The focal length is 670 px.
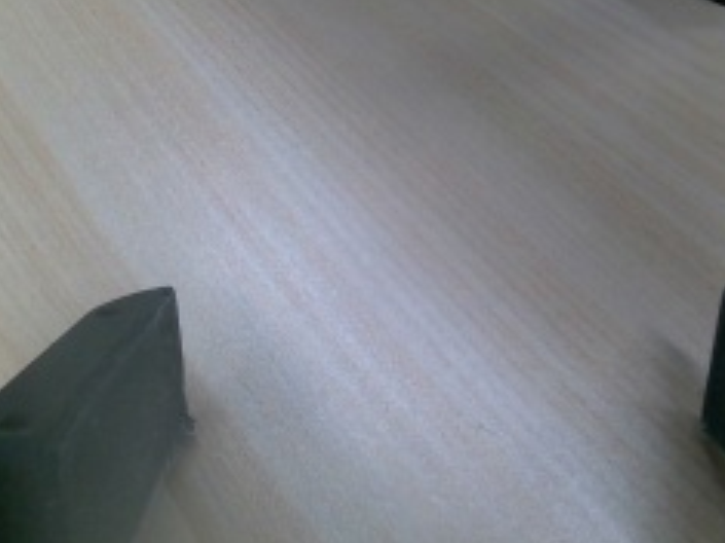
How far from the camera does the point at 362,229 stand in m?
0.119

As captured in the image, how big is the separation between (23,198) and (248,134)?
0.043 metres

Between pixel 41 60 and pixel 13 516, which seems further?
pixel 41 60

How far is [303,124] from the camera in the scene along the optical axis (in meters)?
0.132

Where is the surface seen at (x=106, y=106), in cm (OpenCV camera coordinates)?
(-5.1, -3.3, 13.7)

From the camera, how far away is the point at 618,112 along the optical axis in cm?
13.1

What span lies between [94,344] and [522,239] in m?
0.073

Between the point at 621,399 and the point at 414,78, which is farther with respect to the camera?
the point at 414,78

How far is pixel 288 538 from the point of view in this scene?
0.094 m

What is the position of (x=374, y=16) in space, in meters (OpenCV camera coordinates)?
(0.003, -0.055, 0.147)

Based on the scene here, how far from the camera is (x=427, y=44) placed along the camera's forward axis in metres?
0.142

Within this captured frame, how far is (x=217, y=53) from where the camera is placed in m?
0.143

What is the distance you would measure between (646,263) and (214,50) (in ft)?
0.318

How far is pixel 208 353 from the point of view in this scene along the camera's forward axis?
0.358 ft

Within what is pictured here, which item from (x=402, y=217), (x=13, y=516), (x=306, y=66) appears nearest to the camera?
(x=13, y=516)

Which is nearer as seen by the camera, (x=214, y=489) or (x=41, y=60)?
(x=214, y=489)

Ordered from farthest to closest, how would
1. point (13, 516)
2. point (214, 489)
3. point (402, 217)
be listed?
1. point (402, 217)
2. point (214, 489)
3. point (13, 516)

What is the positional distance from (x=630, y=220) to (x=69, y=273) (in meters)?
0.099

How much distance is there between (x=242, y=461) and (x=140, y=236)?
46 millimetres

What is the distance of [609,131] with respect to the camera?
0.128 meters

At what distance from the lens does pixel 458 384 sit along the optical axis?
0.342 feet

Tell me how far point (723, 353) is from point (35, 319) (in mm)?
105

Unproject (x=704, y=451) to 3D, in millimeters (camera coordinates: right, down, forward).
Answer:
(51, 27, 97)
